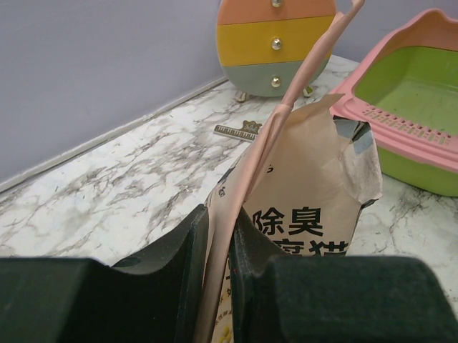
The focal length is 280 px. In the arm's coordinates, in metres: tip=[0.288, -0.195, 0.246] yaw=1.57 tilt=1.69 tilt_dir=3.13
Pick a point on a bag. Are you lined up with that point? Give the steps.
Bag: pixel (304, 180)
Spot straight below the gripper: (218, 210)
Error right in the image ~ 0.051 m
Error up in the image ~ 0.027 m
Image right, in the arm's axes = (cos(yaw), sin(yaw)) = (cos(1.57), sin(1.57)) = (0.001, 1.000)
Image up, in the arm's axes = (-sin(yaw), cos(yaw)) = (-1.000, 0.001)
Move = error right * image right + error up * image up = 0.051 * (0.001, 1.000) + 0.027 * (-1.000, 0.001) = (-0.027, 0.051) m
Target = tip + move = (0.288, -0.195) + (-0.027, 0.051) = (0.261, -0.144) m
Length of the move = sqrt((-0.027)**2 + 0.051**2) = 0.058 m
Lined up (within 0.02 m)? 0.058 >= 0.02, so no
